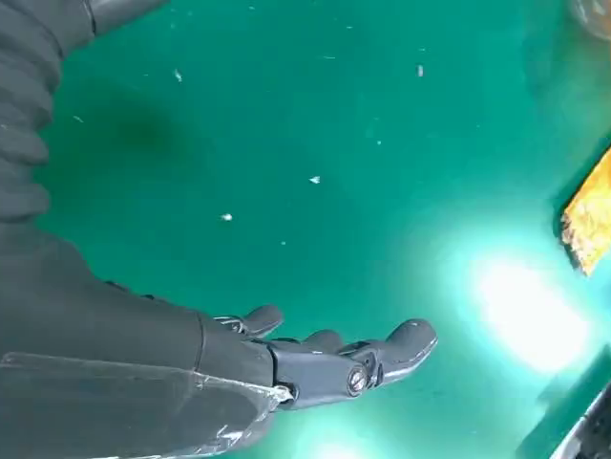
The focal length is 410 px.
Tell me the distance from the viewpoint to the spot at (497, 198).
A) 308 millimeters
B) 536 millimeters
A
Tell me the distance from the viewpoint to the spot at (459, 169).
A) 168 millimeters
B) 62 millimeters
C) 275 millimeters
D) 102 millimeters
C
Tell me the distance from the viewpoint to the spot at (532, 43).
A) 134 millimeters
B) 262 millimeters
B
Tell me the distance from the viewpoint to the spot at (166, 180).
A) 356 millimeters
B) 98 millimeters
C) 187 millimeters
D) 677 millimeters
C
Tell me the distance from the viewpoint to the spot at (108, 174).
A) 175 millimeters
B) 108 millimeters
A
